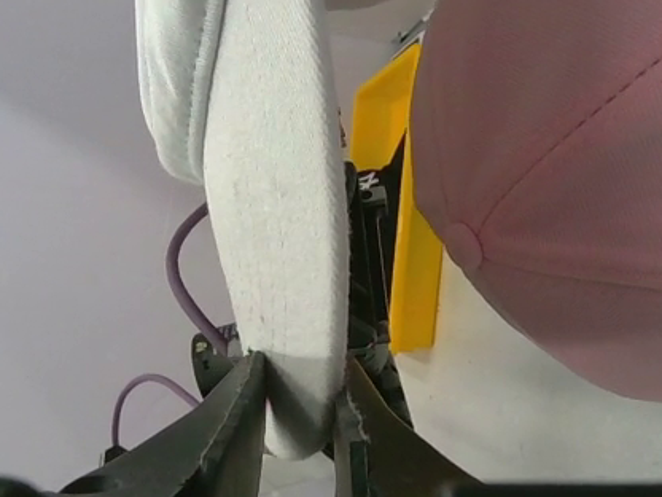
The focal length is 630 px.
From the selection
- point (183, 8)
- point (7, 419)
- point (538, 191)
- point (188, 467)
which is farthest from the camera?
point (7, 419)

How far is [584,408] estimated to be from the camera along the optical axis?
485 mm

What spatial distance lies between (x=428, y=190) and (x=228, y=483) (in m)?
0.134

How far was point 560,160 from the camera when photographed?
15.5 cm

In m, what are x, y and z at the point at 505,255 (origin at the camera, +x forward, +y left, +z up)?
(0.174, -0.049, -0.002)

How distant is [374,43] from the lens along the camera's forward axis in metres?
1.065

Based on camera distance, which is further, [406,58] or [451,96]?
[406,58]

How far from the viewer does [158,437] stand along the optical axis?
0.297ft

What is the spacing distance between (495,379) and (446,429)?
119 mm

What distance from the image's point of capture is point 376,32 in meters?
1.043

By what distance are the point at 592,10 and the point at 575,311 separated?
76 mm

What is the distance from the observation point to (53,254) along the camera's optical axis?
0.925 m

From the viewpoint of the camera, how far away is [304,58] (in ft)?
0.376

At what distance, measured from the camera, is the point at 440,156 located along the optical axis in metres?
0.190

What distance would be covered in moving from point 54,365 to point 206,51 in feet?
2.955

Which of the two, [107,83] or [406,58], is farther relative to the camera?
[107,83]

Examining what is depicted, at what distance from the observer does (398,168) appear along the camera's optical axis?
82.5cm

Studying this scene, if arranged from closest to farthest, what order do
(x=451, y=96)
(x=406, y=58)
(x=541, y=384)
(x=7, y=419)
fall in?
(x=451, y=96) → (x=541, y=384) → (x=406, y=58) → (x=7, y=419)

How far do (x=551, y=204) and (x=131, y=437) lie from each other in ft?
3.018

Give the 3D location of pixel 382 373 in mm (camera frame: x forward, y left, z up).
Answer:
(412, -35, -84)

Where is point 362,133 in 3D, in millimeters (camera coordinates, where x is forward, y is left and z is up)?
(969, -47, 175)

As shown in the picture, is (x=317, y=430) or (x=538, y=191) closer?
(x=317, y=430)

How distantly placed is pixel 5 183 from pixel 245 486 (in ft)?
3.065
